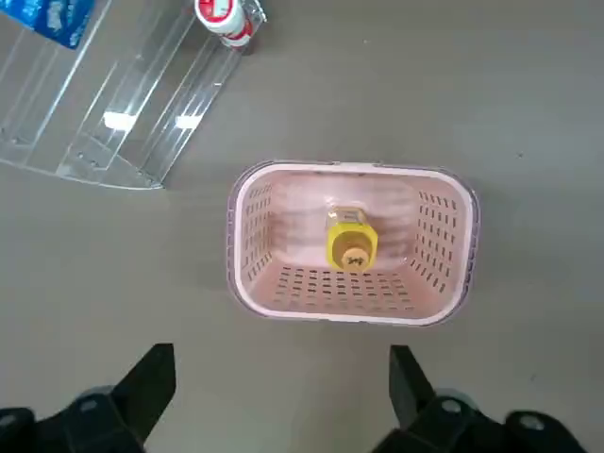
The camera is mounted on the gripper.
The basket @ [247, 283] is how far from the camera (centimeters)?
About 47.3 centimeters
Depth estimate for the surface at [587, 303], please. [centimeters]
About 62.5 centimeters
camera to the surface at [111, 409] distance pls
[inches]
About 3.7 inches
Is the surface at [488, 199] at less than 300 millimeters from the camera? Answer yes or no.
No
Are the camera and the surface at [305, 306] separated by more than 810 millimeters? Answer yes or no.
No
